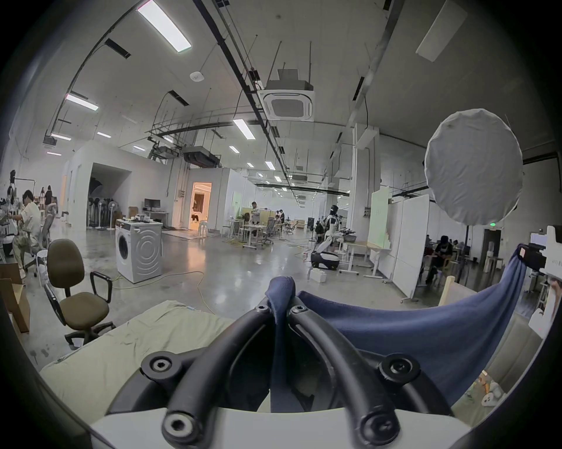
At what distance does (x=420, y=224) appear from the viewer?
212.1 cm

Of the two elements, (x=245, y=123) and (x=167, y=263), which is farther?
(x=245, y=123)

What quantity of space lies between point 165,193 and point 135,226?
574.1 centimetres

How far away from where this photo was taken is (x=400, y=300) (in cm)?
211.2

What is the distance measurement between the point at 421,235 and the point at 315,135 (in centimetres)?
619.0

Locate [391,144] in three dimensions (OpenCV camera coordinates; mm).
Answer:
(4656, -3415, 5482)

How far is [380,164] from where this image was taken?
5.235 meters

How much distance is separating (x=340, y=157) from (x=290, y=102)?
5.056 meters

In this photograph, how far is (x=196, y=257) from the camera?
3.561 metres

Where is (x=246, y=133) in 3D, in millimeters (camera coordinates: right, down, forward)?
(-971, -2594, 4208)

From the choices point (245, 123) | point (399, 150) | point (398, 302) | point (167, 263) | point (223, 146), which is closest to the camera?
point (398, 302)

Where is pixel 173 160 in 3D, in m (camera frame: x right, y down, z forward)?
(-4.833, -2.910, 6.140)

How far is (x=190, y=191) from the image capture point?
6.754 m

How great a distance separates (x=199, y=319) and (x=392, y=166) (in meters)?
7.653

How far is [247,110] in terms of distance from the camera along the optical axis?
4.939 meters

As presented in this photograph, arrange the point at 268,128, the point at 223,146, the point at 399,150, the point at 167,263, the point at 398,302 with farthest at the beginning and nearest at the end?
the point at 223,146
the point at 399,150
the point at 268,128
the point at 167,263
the point at 398,302

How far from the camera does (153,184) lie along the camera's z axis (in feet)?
18.354

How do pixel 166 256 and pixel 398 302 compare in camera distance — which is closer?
pixel 398 302

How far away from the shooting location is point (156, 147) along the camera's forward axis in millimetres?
5204

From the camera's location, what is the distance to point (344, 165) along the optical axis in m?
6.814

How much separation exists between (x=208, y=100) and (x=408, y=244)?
729.9 cm

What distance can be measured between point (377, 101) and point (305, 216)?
5.265 meters

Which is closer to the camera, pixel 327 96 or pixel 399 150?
pixel 327 96
